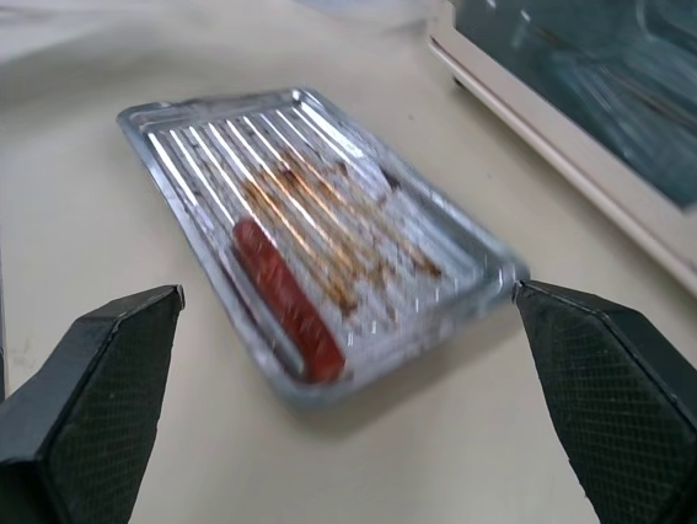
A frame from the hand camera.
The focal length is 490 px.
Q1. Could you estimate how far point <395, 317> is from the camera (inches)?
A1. 8.6

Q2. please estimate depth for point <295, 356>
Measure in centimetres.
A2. 18.7

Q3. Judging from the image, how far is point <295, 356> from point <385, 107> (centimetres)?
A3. 22.6

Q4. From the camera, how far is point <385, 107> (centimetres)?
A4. 35.1

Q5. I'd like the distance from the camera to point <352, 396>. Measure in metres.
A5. 0.193

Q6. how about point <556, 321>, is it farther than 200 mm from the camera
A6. no

